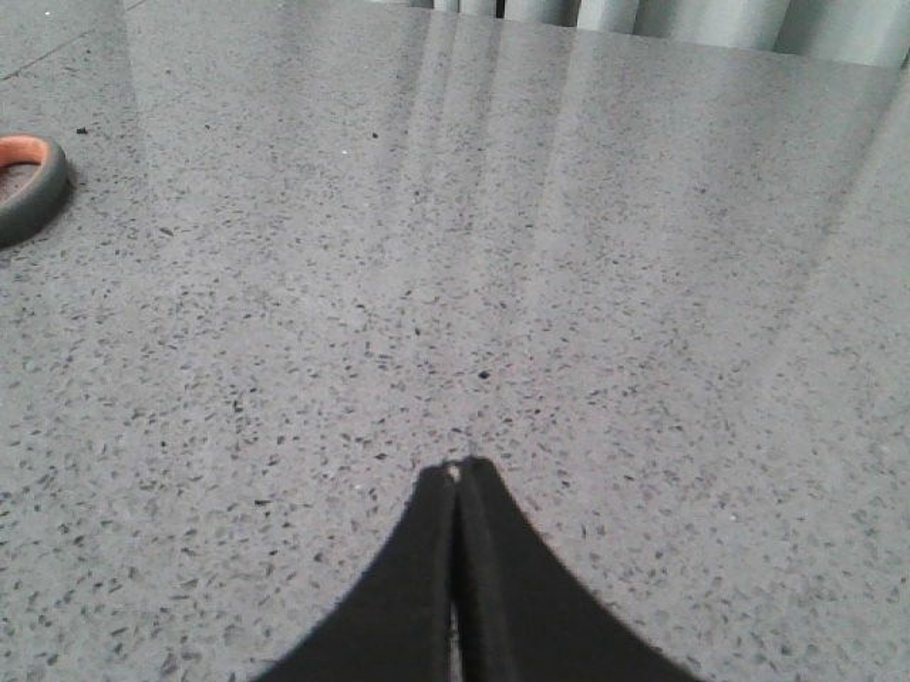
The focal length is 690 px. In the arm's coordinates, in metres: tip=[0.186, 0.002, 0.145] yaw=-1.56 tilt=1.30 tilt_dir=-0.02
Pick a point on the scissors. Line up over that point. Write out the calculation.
Scissors: at (33, 205)
Spot straight below the gripper: (451, 644)
Offset right in the image ≈ -0.141 m
Offset up in the image ≈ 0.145 m
Image right, in the arm's axes = (cos(yaw), sin(yaw)) = (cos(-1.56), sin(-1.56)) = (0.011, -1.000)
Image up, in the arm's axes = (-sin(yaw), cos(yaw)) = (1.000, 0.011)
Move = offset right × image right + offset up × image up = -0.141 × (0.011, -1.000) + 0.145 × (1.000, 0.011) = (0.143, 0.143) m
Goal = tip + move = (0.186, 0.002) + (0.143, 0.143) = (0.329, 0.145) m
Length of the move = √(0.143² + 0.143²) = 0.202 m
Already lined up (within 0.02 m)? 0.202 ≥ 0.02, so no
